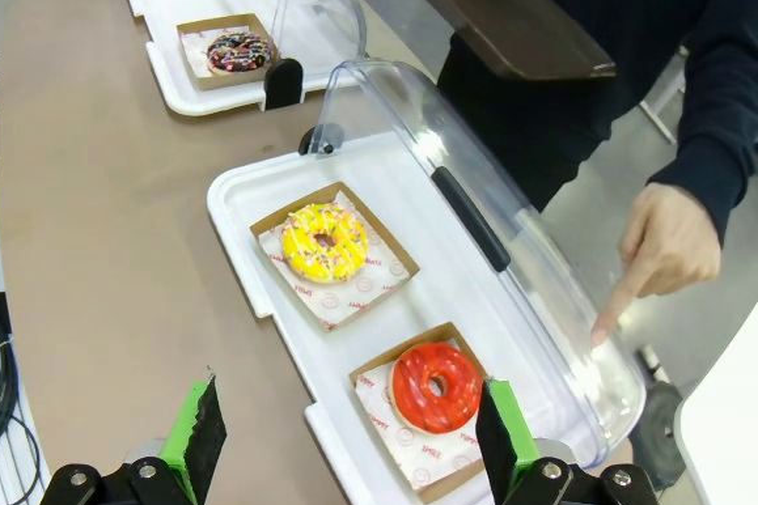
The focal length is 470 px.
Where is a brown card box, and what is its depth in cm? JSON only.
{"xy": [441, 334], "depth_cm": 48.3}
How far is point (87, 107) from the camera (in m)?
0.57
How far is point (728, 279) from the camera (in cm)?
198.3
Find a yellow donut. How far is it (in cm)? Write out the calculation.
Location: (322, 236)
Endpoints: (282, 243), (367, 243)
Size in pixels = 367 - 282 = 85 px
Physical size: about 9.4 cm
Distance from the camera = focal length * physical size / size in pixels = 470 * 9.4 / 85 = 52.0 cm
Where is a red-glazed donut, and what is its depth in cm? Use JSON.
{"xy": [427, 370], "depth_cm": 44.6}
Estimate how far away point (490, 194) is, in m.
0.39
